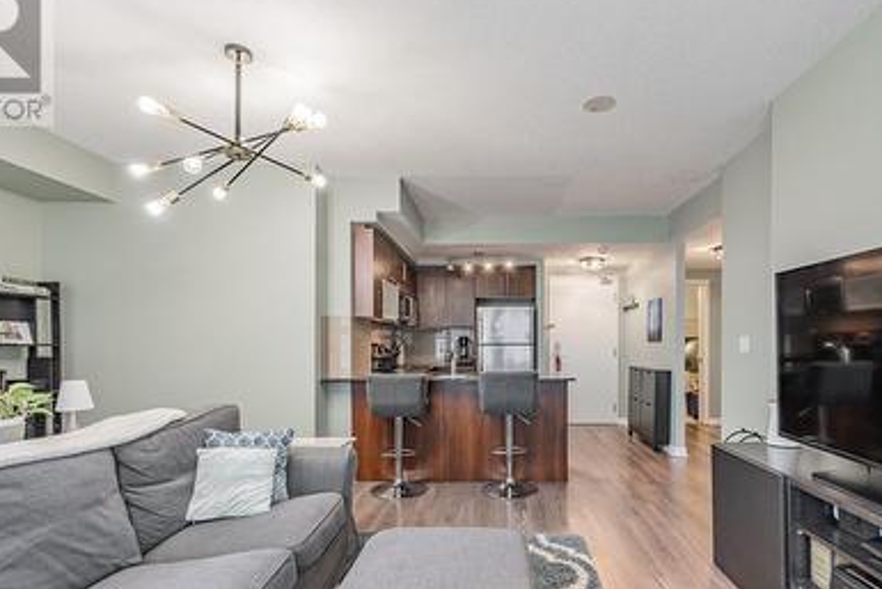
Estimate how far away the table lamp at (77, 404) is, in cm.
328.7
